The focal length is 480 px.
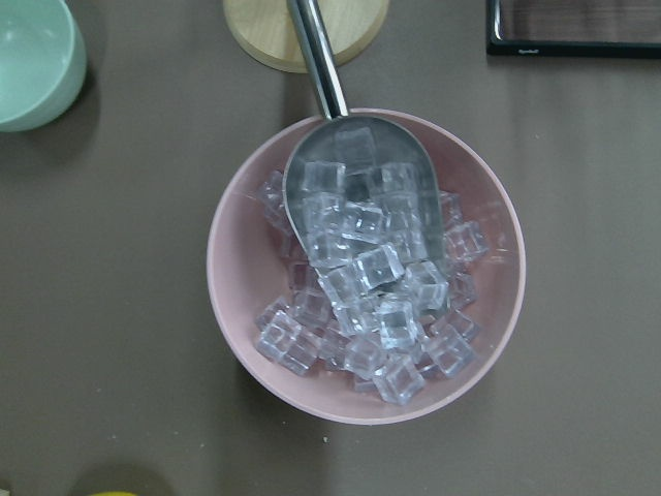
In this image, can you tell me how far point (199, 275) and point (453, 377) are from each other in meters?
0.221

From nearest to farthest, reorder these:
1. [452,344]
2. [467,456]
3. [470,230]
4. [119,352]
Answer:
[452,344]
[470,230]
[467,456]
[119,352]

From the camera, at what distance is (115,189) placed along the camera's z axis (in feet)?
1.374

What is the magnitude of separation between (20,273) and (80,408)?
0.128 m

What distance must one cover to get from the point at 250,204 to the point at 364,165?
0.084m

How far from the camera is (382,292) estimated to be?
306 millimetres

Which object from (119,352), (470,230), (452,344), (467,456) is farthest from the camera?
(119,352)

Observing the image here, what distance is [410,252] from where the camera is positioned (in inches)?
12.23

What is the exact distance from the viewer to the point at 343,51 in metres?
0.417

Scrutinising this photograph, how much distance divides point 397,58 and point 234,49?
14.7cm

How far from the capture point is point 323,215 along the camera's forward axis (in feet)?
1.033

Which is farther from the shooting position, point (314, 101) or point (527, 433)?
point (314, 101)

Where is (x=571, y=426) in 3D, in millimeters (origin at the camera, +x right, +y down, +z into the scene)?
(185, 139, 367)

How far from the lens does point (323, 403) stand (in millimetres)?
302

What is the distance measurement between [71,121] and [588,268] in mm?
463

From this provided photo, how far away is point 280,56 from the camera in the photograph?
1.374 ft

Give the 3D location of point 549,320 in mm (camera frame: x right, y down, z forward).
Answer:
(174, 59, 381)

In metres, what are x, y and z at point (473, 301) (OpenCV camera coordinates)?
(0.102, 0.039, 0.344)

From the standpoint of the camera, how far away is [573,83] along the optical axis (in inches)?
16.17

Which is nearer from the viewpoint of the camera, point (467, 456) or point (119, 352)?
point (467, 456)

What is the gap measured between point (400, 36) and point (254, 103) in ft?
0.470

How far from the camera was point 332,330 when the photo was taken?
0.331 m

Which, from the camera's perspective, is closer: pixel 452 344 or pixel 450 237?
pixel 452 344
